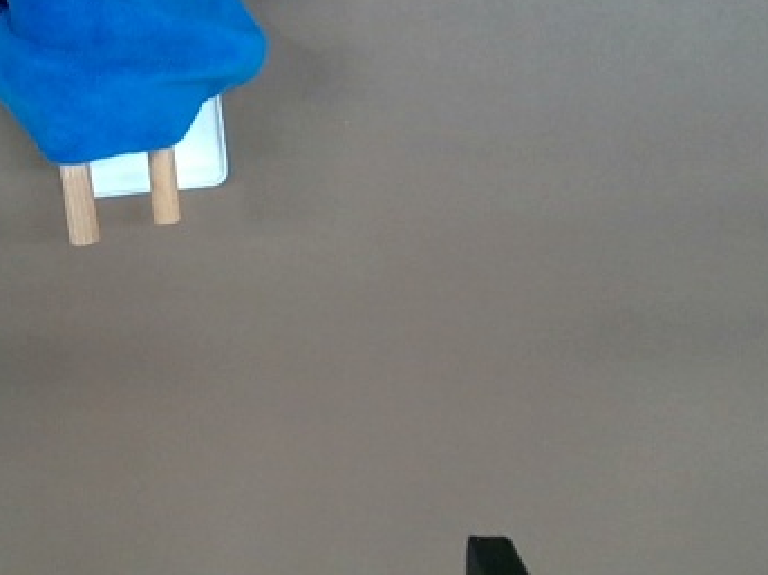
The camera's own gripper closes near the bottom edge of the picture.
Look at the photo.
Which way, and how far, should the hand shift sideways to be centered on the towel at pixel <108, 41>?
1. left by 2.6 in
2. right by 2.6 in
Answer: 1. left by 2.6 in
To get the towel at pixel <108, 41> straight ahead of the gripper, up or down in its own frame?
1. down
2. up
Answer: 2. up
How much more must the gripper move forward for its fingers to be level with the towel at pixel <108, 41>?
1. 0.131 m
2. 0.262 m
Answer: 2. 0.262 m
